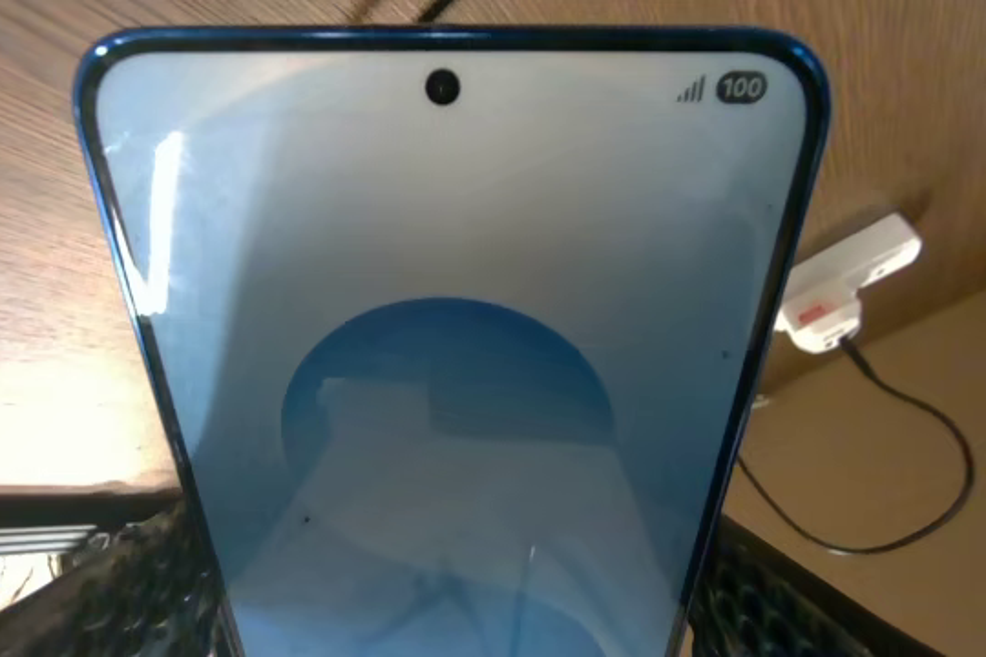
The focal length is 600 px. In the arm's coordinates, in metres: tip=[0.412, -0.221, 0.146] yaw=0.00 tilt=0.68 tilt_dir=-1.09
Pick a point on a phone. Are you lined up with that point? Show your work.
Phone: at (451, 221)
Where the gripper would land if lowered vertically: (456, 539)
Error right in the picture: about 0.008 m
Error up in the picture: about 0.048 m
Picture right, in the arm's axes = (cos(yaw), sin(yaw)) = (cos(0.00), sin(0.00)) = (1.000, 0.000)
Picture up, in the arm's axes = (-sin(yaw), cos(yaw)) = (0.000, 1.000)
Move = error right * picture right + error up * picture up = 0.008 * (1.000, 0.000) + 0.048 * (0.000, 1.000) = (0.008, 0.048) m
New position = tip + move = (0.412, -0.221) + (0.008, 0.048) = (0.420, -0.173) m
Distance to move = sqrt(0.008^2 + 0.048^2) = 0.049 m
Lined up (within 0.02 m)? 0.049 >= 0.02, so no
